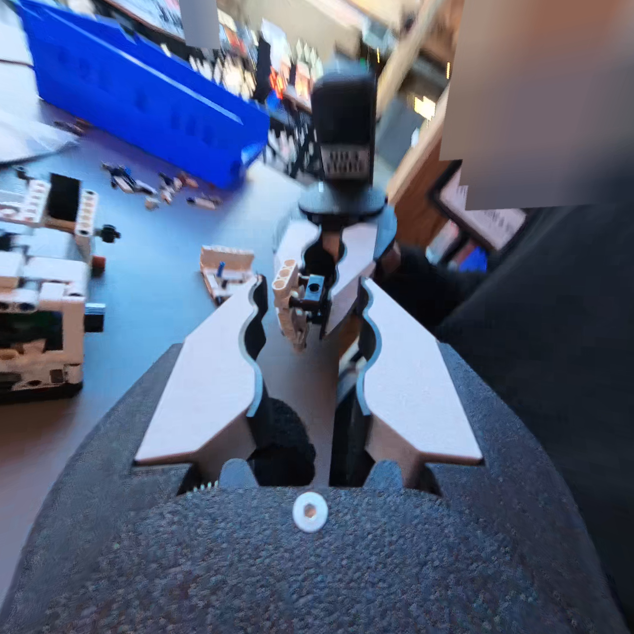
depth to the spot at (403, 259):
32 centimetres
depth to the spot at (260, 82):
270 centimetres
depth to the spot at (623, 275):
18 centimetres
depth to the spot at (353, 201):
23 centimetres
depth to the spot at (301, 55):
472 centimetres
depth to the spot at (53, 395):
16 centimetres
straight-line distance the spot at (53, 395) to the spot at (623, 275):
34 centimetres
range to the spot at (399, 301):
35 centimetres
